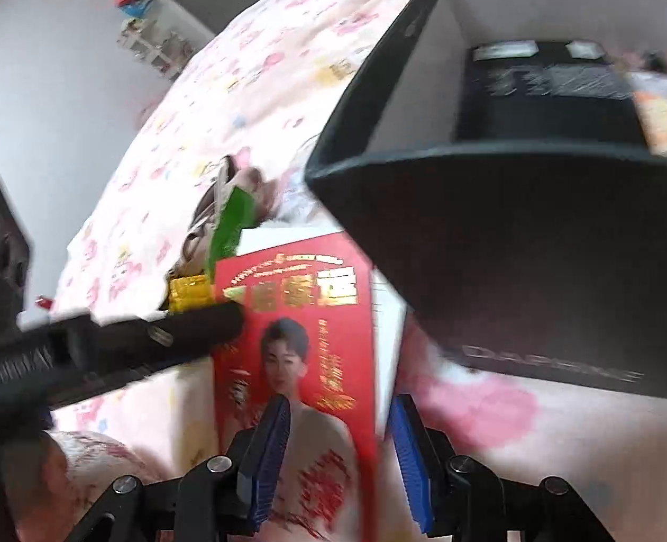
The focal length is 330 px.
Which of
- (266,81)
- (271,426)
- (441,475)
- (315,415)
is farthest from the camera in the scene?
(266,81)

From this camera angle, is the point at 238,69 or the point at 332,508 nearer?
the point at 332,508

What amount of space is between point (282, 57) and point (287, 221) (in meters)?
0.307

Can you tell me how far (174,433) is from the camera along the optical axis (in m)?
0.160

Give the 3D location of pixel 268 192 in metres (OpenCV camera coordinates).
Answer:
(-0.045, -0.055, 0.221)

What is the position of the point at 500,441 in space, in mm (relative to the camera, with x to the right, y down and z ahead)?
(55, 54, 85)

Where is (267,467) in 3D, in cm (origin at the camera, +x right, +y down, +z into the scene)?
(-1.8, 5.1, 7.4)

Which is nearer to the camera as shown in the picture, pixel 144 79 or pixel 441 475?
pixel 441 475

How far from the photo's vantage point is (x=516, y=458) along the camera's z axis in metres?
0.079

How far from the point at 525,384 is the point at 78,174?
2.218 metres

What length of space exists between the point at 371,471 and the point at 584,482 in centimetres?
7.6

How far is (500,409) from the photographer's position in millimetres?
91

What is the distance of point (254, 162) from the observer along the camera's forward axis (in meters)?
0.268

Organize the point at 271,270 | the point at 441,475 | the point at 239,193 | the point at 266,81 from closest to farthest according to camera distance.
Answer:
the point at 441,475, the point at 271,270, the point at 239,193, the point at 266,81

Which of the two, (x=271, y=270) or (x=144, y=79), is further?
(x=144, y=79)

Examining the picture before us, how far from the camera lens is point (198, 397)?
15.9 centimetres

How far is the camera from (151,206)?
37.1cm

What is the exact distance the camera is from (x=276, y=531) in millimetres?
108

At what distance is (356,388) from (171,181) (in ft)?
1.219

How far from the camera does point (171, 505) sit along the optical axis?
0.178 ft

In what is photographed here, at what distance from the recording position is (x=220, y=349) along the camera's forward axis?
0.156m

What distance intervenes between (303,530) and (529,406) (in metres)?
0.101

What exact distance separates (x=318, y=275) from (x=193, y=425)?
113 millimetres
